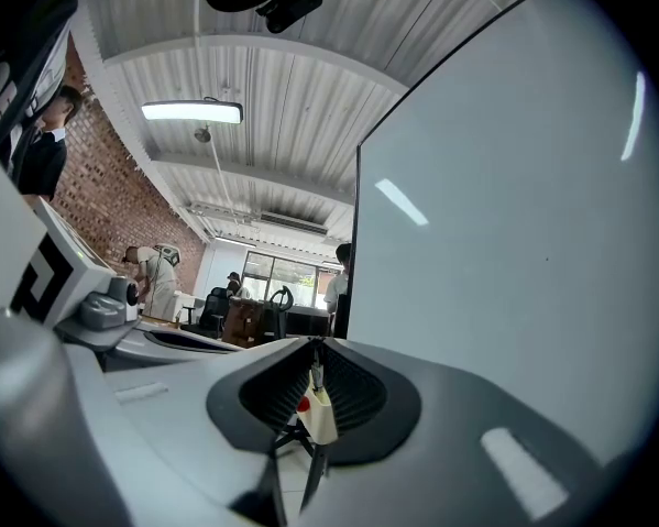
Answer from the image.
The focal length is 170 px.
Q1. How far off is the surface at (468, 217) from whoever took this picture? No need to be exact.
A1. About 19 cm.

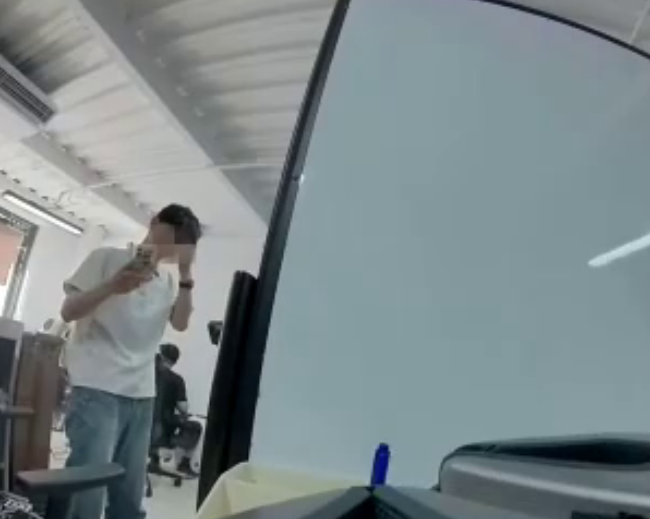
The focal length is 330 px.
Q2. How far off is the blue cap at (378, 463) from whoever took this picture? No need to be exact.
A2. About 19 cm.

